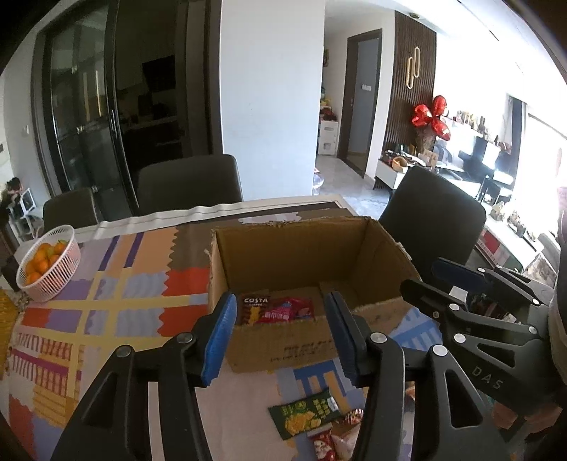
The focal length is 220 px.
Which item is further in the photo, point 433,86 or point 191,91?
point 433,86

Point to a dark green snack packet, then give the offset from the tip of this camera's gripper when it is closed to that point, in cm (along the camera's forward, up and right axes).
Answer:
(306, 417), offset (8.0, -18.9, 3.3)

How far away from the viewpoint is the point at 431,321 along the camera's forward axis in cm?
32.2

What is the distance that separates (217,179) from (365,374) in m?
0.72

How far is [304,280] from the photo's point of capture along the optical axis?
370mm

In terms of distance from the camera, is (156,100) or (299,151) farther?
(156,100)

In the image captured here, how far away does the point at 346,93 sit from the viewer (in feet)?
8.82

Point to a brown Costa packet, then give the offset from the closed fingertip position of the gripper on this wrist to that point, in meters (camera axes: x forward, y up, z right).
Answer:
[253, 309], offset (0.203, -0.074, -0.043)

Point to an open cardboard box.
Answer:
(293,255)

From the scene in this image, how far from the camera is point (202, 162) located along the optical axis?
66.9 cm

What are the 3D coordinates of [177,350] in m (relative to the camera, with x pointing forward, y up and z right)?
(0.068, -0.041, -0.039)

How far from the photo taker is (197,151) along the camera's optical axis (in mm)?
1338

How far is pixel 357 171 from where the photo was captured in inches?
114.63

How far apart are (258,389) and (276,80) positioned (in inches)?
53.22

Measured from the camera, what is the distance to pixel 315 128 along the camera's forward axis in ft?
4.07

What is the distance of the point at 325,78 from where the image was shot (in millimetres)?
3077

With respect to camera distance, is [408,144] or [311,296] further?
[408,144]

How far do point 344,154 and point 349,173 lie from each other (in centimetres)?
71.1

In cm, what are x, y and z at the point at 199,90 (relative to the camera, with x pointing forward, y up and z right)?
(104.5, 93.6, -50.3)

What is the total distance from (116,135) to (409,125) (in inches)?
112.59

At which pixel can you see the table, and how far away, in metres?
[136, 283], 0.376 metres
